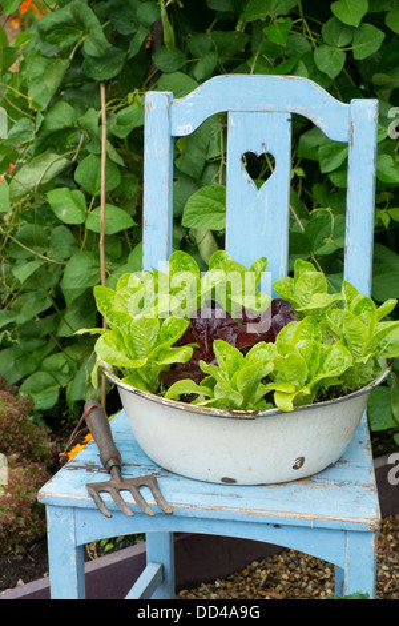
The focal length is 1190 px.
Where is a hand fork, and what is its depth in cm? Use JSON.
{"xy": [115, 469], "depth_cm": 144.4}
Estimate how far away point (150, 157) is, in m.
1.648
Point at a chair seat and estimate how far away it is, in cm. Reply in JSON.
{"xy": [233, 501], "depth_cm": 138.4}
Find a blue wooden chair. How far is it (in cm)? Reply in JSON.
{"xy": [250, 236], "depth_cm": 165.4}
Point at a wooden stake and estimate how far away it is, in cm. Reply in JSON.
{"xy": [101, 224], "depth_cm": 191.5}
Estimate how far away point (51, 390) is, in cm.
219.7
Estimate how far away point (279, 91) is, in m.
1.615
